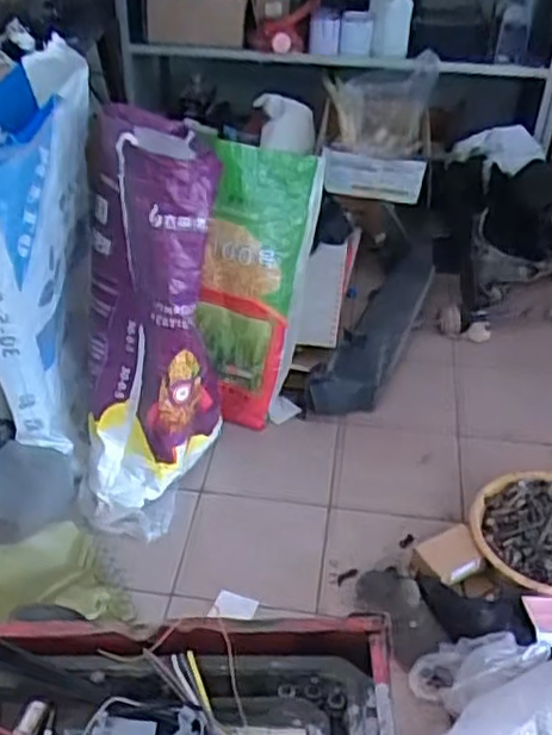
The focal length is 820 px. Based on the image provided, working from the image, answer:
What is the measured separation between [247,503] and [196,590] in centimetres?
25.7

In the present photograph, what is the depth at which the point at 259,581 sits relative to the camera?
1679 mm

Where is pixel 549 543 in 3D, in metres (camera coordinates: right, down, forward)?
(0.567, 0.367, 1.692)

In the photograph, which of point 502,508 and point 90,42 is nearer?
point 502,508

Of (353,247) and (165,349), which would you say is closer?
(165,349)

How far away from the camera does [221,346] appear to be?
1.97 m

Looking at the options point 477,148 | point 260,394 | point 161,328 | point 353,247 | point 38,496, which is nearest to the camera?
point 161,328

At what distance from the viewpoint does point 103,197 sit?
5.543ft

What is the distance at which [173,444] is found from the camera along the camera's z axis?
172.0 centimetres

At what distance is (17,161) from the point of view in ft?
4.51

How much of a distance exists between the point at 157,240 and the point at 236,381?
23.47 inches

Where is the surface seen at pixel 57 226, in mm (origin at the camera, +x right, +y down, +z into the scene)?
(-420, -270, 1574)

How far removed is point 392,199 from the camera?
2.63 meters

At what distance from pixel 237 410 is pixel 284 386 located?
15.9 cm

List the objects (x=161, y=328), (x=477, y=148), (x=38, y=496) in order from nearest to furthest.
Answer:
(x=161, y=328)
(x=38, y=496)
(x=477, y=148)

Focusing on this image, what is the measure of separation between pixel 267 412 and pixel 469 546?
2.035 feet

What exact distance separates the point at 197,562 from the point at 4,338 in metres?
0.61

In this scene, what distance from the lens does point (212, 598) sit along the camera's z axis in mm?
1656

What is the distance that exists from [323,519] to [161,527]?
359 mm

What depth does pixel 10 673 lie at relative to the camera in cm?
63.3

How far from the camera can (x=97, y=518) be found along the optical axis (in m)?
1.75

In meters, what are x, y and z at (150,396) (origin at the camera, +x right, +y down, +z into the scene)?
(-0.254, 0.058, 1.645)

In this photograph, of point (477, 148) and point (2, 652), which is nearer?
point (2, 652)
